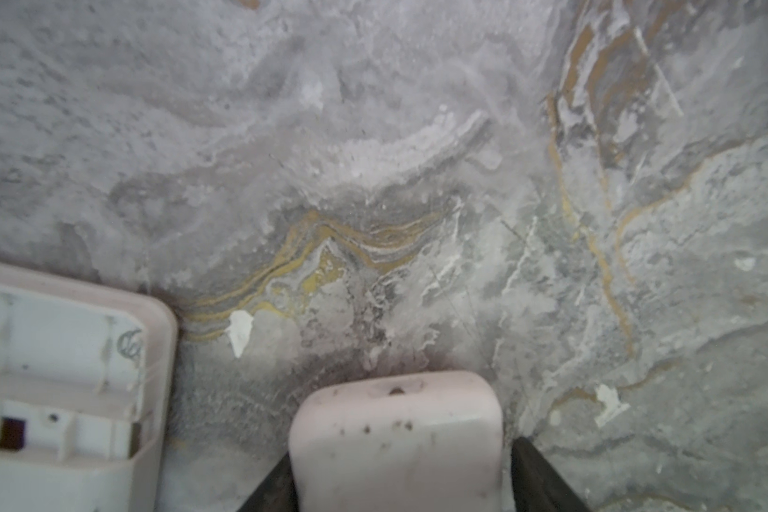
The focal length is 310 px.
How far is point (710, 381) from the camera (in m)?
0.11
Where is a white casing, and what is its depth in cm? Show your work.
Position in the image: (396, 459)
Endpoints: (290, 460), (501, 460)
Size in pixels = 501 − 290 = 211 px
True size ≈ 5.1 cm
Distance from the camera = focal length × true size / size in pixels = 310 × 5.1 / 211 = 7.5 cm
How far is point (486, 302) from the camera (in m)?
0.10
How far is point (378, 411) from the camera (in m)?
0.07
